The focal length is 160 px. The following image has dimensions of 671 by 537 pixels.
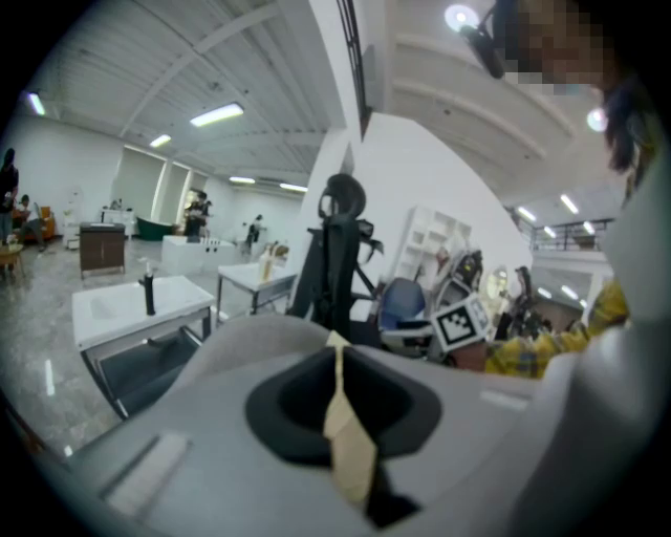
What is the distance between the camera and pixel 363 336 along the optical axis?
979 millimetres

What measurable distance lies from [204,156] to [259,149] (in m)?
2.372

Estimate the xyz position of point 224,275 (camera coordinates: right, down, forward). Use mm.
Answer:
(-934, 54, 1170)

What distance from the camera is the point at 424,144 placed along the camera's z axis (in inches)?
85.29

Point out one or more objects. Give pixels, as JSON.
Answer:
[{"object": "thin cream cloth strip", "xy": [347, 441]}]

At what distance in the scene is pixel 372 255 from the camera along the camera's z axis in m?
1.226

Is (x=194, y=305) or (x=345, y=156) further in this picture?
(x=345, y=156)

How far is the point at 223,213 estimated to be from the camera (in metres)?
5.130

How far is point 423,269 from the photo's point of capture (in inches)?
91.10

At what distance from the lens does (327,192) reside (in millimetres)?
585

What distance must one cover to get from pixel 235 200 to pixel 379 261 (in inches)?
241.38

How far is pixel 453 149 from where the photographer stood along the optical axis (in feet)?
12.461

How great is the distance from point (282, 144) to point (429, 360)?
10.800ft

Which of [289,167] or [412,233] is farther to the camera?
[289,167]

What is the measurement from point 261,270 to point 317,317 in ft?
2.397

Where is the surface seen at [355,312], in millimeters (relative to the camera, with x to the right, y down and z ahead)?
(174, 375, 1337)

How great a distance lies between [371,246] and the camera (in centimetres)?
123.5

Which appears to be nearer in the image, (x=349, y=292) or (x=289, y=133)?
(x=349, y=292)
